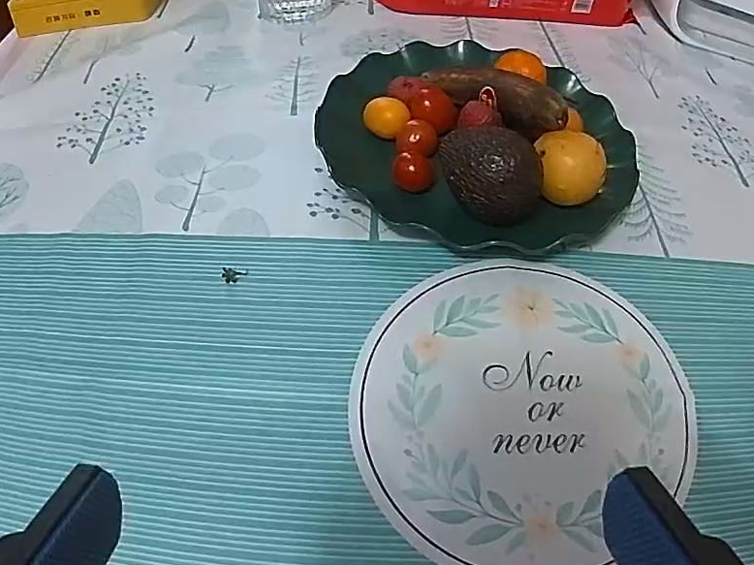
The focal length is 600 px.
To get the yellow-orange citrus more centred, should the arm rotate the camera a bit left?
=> no
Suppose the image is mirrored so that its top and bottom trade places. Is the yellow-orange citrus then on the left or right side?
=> right
